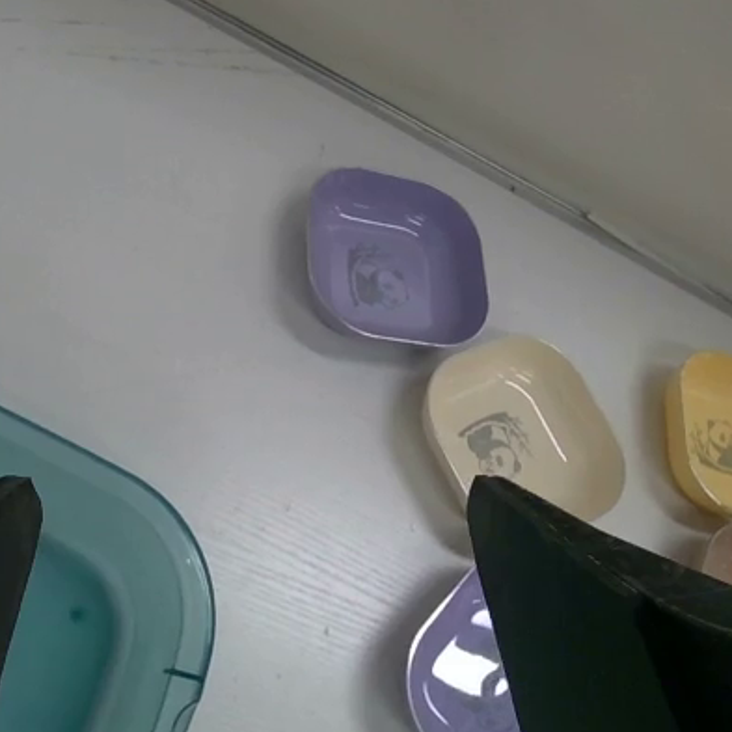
Input: Tell me if the purple plate near x=392, y=243 would slide into a 3.9 in opening without touching the sides. Write 1 for yes and 0 for no.
Output: 0
Input: Between the cream plate near x=511, y=412 and the purple plate near x=392, y=243, how far is it? A rough figure will do.
Output: 6 in
Input: Please report the distance between the lens and the cream plate near x=511, y=412. A rough figure will do.
Output: 22 in
Input: From where this photo was taken, how far away is the purple plate near x=392, y=243? A rough figure will do.
Output: 22 in
